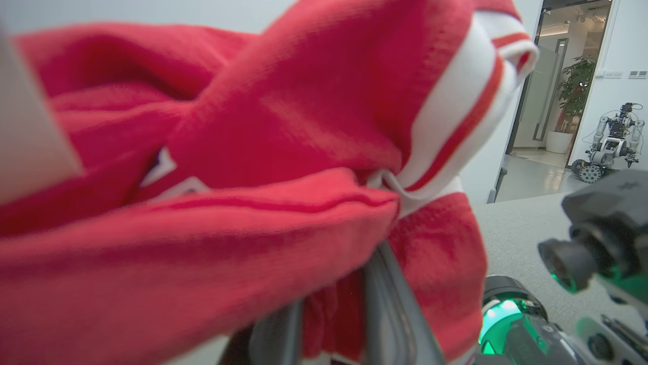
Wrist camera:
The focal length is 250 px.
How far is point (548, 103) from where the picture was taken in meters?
3.91
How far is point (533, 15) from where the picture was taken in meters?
1.13
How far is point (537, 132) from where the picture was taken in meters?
4.00
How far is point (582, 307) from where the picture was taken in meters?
0.38
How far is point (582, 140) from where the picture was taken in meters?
3.07
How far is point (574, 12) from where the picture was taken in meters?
3.41
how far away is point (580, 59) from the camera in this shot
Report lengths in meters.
3.51
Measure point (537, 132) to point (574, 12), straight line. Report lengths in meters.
1.81
